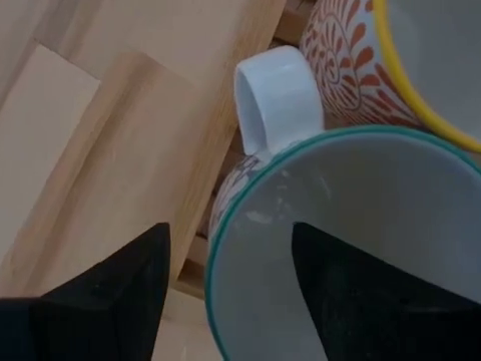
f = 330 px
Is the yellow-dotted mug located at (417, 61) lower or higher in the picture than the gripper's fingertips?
Higher
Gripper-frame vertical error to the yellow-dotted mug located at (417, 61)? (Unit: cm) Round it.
6cm up
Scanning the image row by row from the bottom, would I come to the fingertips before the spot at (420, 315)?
Nope
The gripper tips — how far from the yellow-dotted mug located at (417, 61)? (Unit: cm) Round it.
About 16cm
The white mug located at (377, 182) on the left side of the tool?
Nope
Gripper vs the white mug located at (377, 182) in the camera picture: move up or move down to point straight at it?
Up
